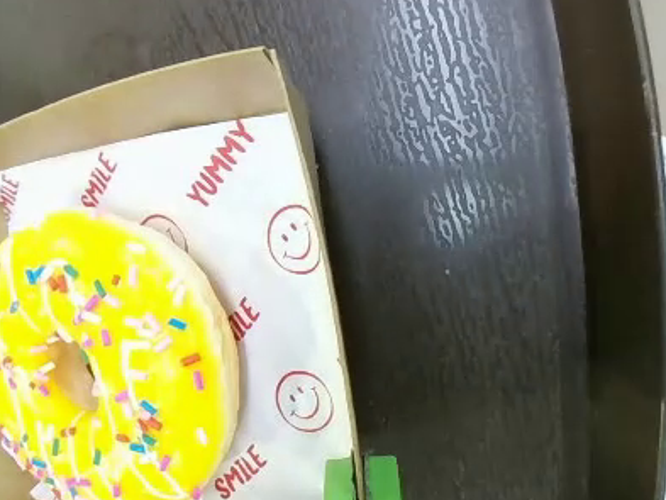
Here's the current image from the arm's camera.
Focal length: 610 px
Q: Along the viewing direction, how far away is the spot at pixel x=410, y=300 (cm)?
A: 18.6 centimetres.
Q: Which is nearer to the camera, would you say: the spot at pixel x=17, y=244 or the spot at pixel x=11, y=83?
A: The spot at pixel x=17, y=244.
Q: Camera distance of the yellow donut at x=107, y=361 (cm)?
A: 14.9 centimetres.
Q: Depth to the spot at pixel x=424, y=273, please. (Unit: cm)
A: 18.4 centimetres.
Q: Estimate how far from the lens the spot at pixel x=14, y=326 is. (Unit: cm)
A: 15.7 centimetres.
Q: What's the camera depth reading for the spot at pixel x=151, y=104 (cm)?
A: 14.7 centimetres.
